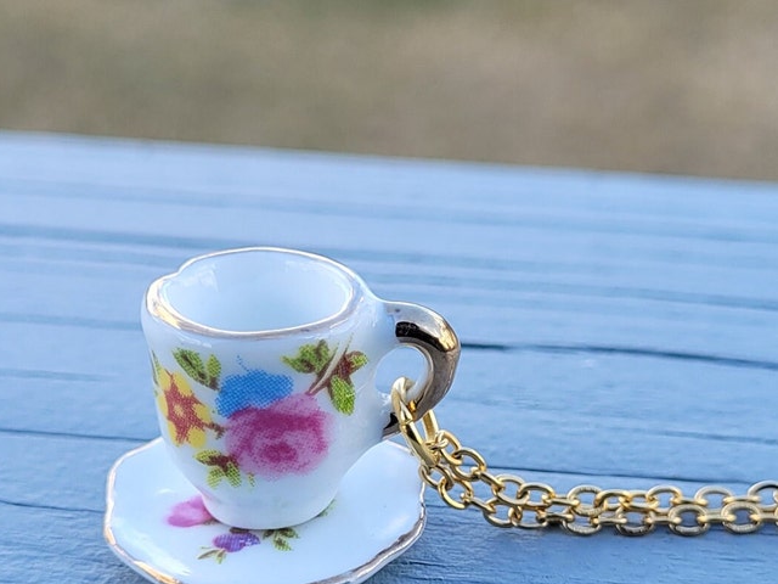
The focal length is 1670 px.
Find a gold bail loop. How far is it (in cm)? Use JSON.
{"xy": [413, 425], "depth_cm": 11.7}
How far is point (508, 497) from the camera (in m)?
0.12
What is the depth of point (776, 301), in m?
0.15
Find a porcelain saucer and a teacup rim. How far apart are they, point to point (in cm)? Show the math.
Porcelain saucer: pixel (260, 556), depth ≈ 11.3 cm
Teacup rim: pixel (215, 331), depth ≈ 10.8 cm
Difference across the image ≈ 1.5 cm
Depth difference = 11.3 − 10.8 = 0.5 cm
Straight-line distance = √(difference across the image² + depth difference²) = √(1.5² + 0.5²) = 1.6 cm
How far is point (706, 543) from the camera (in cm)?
11.8
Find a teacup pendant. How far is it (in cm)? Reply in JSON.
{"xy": [271, 419], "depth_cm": 11.0}
